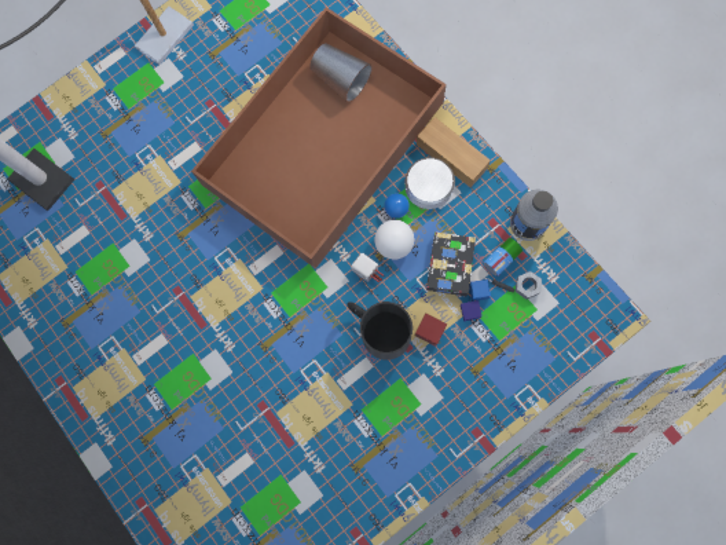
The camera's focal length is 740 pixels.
> Depth estimate for the ball at x=393, y=240, please. (in m)
1.22 m
> Depth comparison between the block at x=431, y=329 and the spot at pixel x=521, y=163: which is farther?
the spot at pixel x=521, y=163
> I need to know if the box at x=451, y=263 is closer than 0.6 m to the camera.
no
> Let me know the depth of the spot at pixel x=227, y=150. (in m)
1.31 m
> If you measured from the camera, how much farther would the spot at pixel x=363, y=255 be than the spot at pixel x=569, y=487 (m)?
0.17 m
> In this picture, how far from the camera is the spot at pixel x=457, y=174 (m)?
1.30 m
> How far is the block at x=431, y=329 away from the ball at x=393, y=240 (m)?
0.16 m
